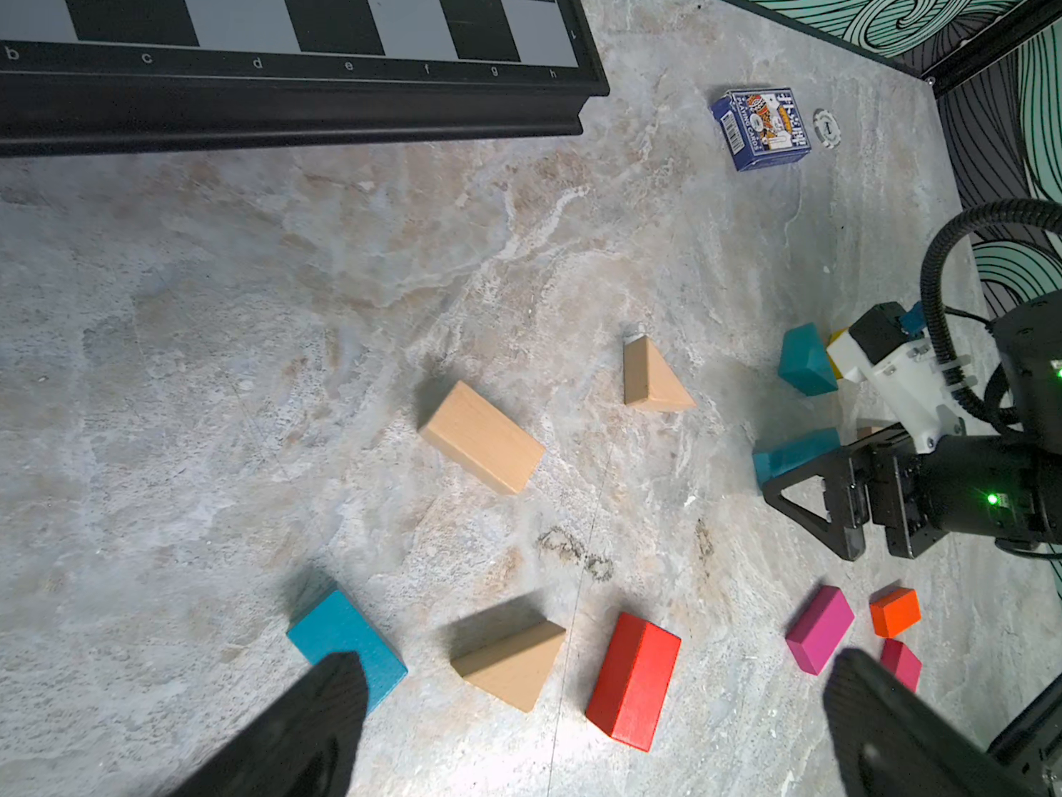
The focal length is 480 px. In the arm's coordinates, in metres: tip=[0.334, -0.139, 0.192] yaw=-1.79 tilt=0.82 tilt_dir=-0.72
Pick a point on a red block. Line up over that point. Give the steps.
Red block: at (626, 698)
Spot straight below the gripper: (433, 575)
Gap right in the image ≈ 0.103 m
Gap up in the image ≈ -0.063 m
Image right, in the arm's axes = (cos(yaw), sin(yaw)) = (cos(-1.79), sin(-1.79)) = (-0.217, -0.976)
Image up, in the arm's axes = (-sin(yaw), cos(yaw)) = (0.976, -0.217)
Move = gap right × image right + gap up × image up = 0.103 × (-0.217, -0.976) + (-0.063) × (0.976, -0.217) = (-0.084, -0.087) m
Target = tip + move = (0.334, -0.139) + (-0.084, -0.087) = (0.250, -0.226) m
Length of the move = √((-0.084)² + (-0.087)²) = 0.121 m
Lined up before the move (within 0.02 m)? 0.121 ≥ 0.02, so no
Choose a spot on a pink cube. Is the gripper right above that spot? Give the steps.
Pink cube: at (821, 627)
Spot straight below the gripper: (433, 575)
Gap right in the image ≈ 0.284 m
Gap up in the image ≈ -0.047 m
Image right, in the arm's axes = (cos(yaw), sin(yaw)) = (cos(-1.79), sin(-1.79)) = (-0.217, -0.976)
Image up, in the arm's axes = (-sin(yaw), cos(yaw)) = (0.976, -0.217)
Move = gap right × image right + gap up × image up = 0.284 × (-0.217, -0.976) + (-0.047) × (0.976, -0.217) = (-0.107, -0.267) m
Target = tip + move = (0.334, -0.139) + (-0.107, -0.267) = (0.227, -0.406) m
Length of the move = √((-0.107)² + (-0.267)²) = 0.288 m
Lined up (within 0.02 m)? 0.288 ≥ 0.02, so no
